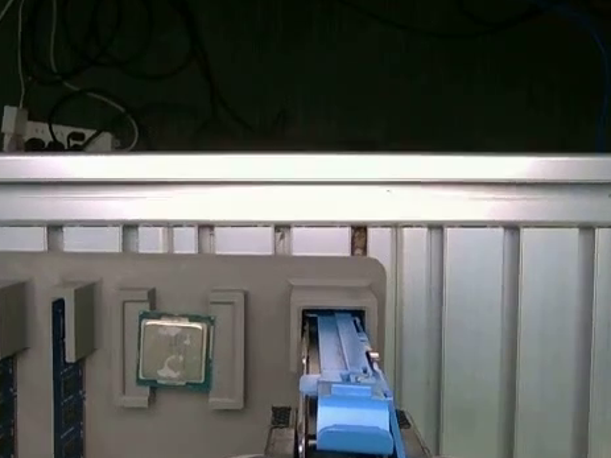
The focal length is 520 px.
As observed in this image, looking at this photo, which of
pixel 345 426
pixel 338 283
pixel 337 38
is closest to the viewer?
pixel 345 426

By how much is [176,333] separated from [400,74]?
0.95 metres

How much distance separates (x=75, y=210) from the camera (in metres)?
0.28

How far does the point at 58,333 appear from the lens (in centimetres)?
24.7

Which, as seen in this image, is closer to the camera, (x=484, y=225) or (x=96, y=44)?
(x=484, y=225)

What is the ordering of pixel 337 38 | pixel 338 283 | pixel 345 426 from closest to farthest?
1. pixel 345 426
2. pixel 338 283
3. pixel 337 38

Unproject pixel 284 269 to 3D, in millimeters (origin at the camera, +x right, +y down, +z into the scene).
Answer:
(-11, 21, 268)

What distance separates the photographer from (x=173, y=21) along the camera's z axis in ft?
3.58

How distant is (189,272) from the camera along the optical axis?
267 mm

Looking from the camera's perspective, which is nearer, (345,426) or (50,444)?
(345,426)

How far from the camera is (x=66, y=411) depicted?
25.4 cm

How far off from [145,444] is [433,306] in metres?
0.17

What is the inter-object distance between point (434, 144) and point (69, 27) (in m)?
0.81

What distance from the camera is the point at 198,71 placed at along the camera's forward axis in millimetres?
1095

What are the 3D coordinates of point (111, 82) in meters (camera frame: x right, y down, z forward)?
(-0.409, -0.309, 1.103)

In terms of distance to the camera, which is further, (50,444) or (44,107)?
(44,107)

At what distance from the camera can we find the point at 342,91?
1.09m

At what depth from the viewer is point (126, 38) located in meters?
1.10

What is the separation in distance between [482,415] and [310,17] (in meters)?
0.97

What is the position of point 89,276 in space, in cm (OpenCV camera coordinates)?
(-11.1, 2.4, 26.9)

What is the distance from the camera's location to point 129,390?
0.26 m

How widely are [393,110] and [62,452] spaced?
0.96 m

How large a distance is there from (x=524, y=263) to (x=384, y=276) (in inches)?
2.96
